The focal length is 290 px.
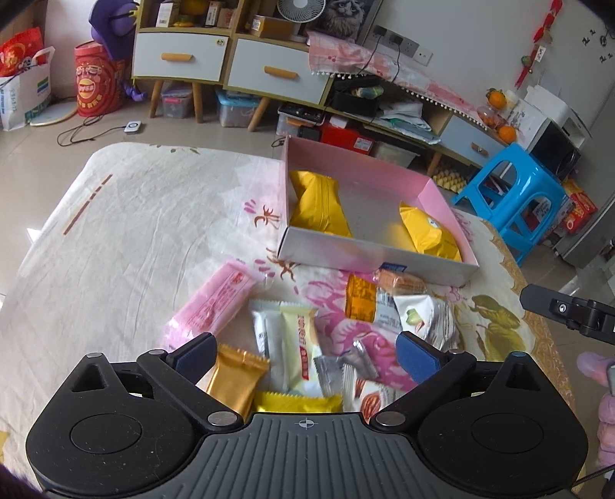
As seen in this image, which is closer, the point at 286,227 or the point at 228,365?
the point at 228,365

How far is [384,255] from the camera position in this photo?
0.29 meters

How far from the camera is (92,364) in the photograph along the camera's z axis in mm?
74

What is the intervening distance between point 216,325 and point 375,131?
114.2cm

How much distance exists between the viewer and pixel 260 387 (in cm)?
19.7

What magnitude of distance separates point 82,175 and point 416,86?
1153 millimetres

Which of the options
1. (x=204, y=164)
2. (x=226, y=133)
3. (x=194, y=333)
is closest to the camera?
(x=194, y=333)

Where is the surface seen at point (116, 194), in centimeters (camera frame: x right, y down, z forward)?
(-22.8, -8.5, 27.9)

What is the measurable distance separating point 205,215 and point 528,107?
1.68 meters

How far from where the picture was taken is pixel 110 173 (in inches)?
11.60

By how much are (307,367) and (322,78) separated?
1035 mm

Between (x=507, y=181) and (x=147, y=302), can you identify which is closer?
(x=147, y=302)

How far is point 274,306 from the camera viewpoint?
0.804 ft

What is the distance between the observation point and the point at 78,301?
0.20 meters

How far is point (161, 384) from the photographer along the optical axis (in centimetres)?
7.2

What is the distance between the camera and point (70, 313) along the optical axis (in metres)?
0.19

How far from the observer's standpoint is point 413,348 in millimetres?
118

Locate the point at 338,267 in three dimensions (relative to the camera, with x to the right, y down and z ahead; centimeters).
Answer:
(3.3, 0.2, 30.5)

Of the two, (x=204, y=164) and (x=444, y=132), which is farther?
(x=444, y=132)

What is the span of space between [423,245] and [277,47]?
0.91 metres

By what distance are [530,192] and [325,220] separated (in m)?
1.07

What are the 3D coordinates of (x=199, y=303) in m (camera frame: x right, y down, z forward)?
(-0.085, 0.029, 0.213)

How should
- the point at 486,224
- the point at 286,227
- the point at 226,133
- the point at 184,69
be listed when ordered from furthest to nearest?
the point at 226,133 > the point at 184,69 > the point at 486,224 > the point at 286,227
